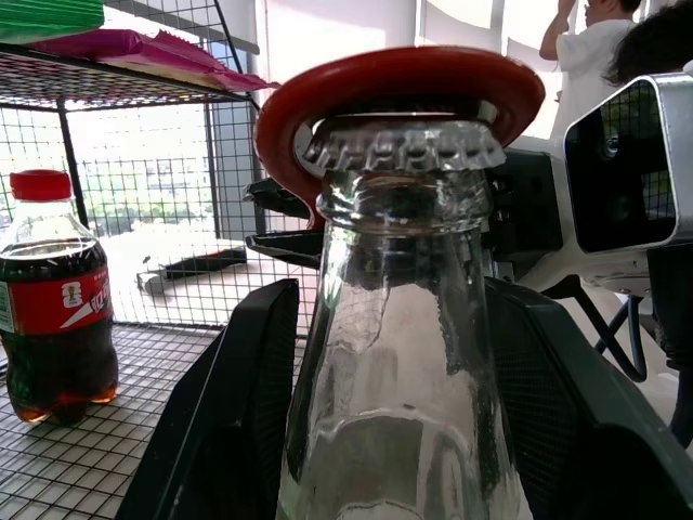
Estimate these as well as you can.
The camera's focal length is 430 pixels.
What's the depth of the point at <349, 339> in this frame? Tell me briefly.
Approximately 0.083m.
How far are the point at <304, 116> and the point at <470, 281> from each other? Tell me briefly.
approx 0.043m
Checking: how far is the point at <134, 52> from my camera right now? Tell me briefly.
Around 0.193m.
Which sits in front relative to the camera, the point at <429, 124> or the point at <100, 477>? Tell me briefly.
The point at <429, 124>, I think.
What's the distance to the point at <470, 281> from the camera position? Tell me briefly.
About 0.083m.
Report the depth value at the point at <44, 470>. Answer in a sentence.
The point at <44, 470> sits about 0.239m away.
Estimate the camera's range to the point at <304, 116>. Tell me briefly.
Roughly 0.068m.
